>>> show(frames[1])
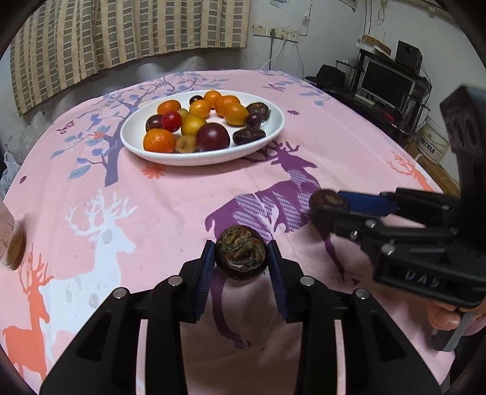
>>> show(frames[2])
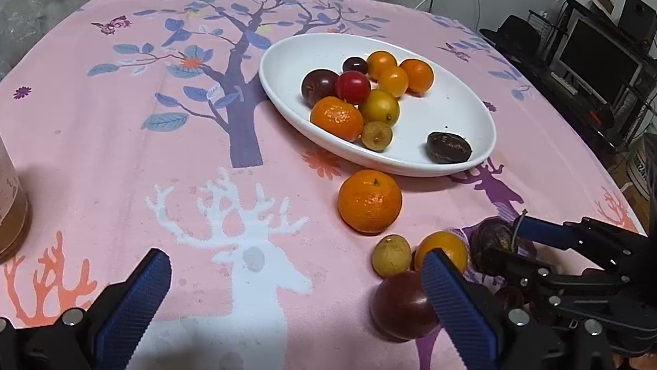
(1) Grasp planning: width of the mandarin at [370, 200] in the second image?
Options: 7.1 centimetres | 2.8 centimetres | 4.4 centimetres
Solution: 4.4 centimetres
